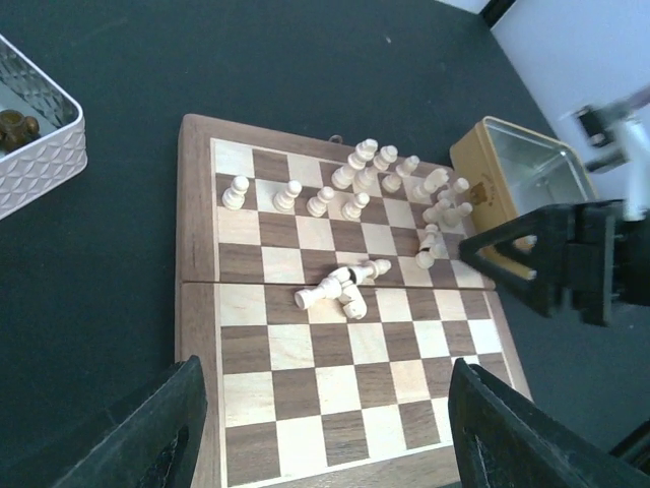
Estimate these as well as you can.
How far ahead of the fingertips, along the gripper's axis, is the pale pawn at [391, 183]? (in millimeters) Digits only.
288

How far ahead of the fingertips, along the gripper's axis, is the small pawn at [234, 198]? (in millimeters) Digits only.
198

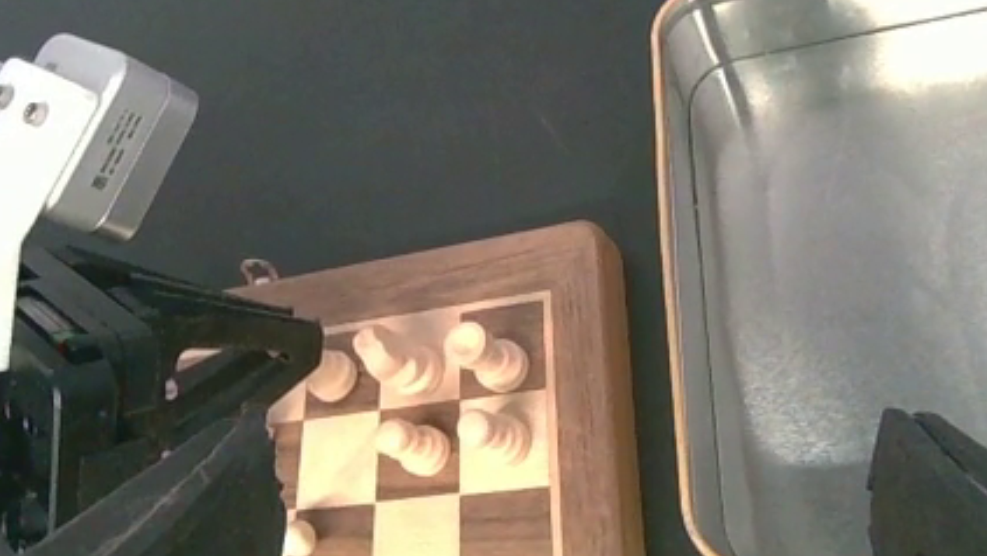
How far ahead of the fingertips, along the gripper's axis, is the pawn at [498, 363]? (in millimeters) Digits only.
157

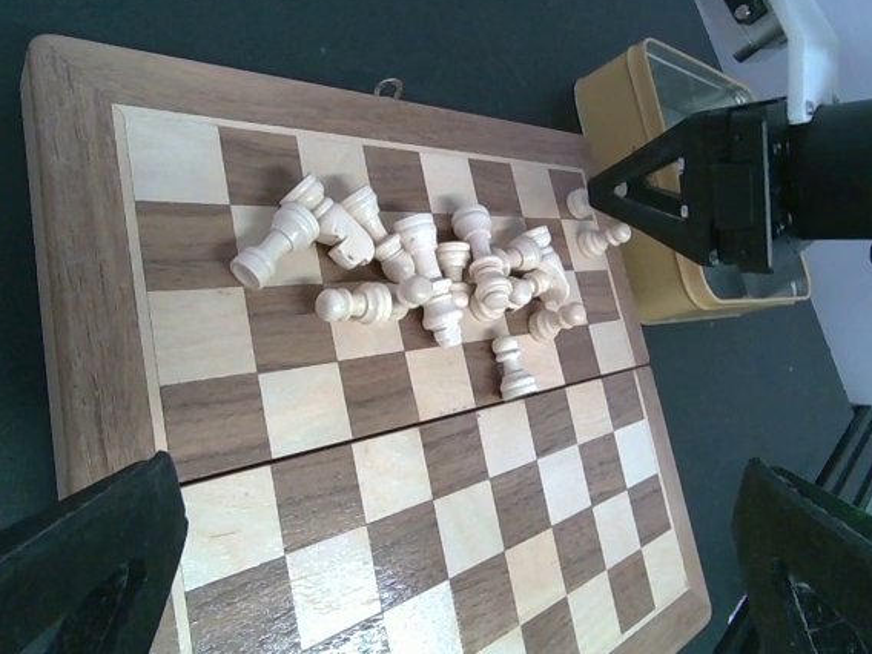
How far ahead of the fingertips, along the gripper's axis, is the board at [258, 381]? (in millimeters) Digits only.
93

